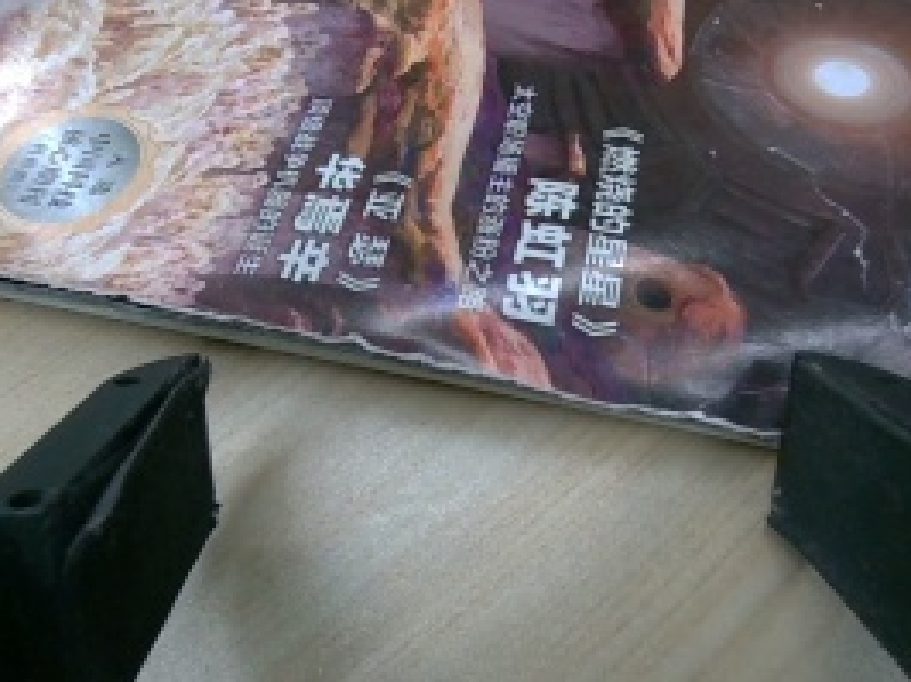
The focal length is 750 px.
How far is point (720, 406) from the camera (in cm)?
10.3
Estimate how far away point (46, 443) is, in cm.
7.1
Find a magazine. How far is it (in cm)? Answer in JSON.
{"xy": [573, 166], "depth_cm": 12.0}
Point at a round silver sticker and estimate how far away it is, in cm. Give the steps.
Pixel: (70, 173)
Opposite edges: (68, 121), (68, 221)
Size in pixels = 221 - 121 = 100 px
True size: about 1.7 cm
Distance = focal length * true size / size in pixels = 750 * 1.7 / 100 = 12.8 cm
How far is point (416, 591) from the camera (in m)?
0.10
